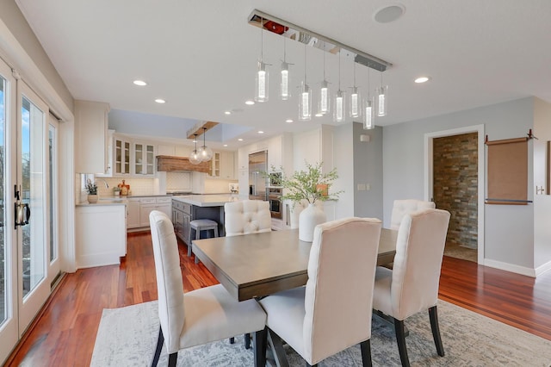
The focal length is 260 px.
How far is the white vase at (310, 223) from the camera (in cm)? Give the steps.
Endpoints: (310, 203), (310, 242)
True span ≈ 31.2 cm
Span in pixels = 242 - 203 = 39 px
Distance from the camera = focal length × true span / span in pixels = 260 × 31.2 / 39 = 208.0 cm
